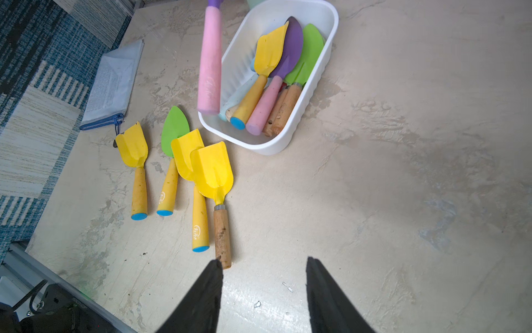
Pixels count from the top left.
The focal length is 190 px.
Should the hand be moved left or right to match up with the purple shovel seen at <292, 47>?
right
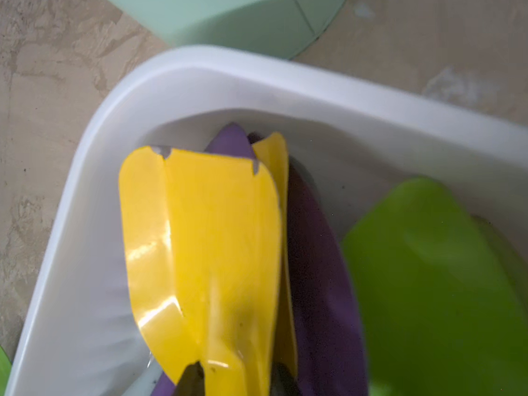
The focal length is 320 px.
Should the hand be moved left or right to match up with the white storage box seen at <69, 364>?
left
